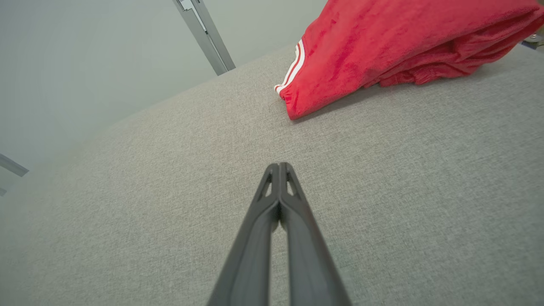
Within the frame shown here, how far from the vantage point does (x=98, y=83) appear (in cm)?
65.4

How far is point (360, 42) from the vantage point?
19.2cm

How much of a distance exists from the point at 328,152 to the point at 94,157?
392 mm

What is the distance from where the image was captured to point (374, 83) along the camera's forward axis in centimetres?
22.0

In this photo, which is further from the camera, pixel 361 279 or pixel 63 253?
pixel 63 253

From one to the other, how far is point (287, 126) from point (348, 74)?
3.13 inches

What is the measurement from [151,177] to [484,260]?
1.005ft

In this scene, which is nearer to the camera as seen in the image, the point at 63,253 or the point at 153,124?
the point at 63,253

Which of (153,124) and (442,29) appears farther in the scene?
(153,124)

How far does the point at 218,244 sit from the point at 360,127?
16.6 centimetres

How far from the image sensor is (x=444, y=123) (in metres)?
0.18

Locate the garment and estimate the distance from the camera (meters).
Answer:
(383, 43), 0.183 meters

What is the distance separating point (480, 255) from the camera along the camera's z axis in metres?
0.12

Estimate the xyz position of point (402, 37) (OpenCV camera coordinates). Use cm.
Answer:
(11.1, -9.7, 17.6)

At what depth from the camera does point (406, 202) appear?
15.0 cm

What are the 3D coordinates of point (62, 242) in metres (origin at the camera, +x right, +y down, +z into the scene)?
(-0.248, 0.108, 0.233)

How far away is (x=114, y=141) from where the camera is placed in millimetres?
362

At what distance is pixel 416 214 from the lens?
0.472 ft
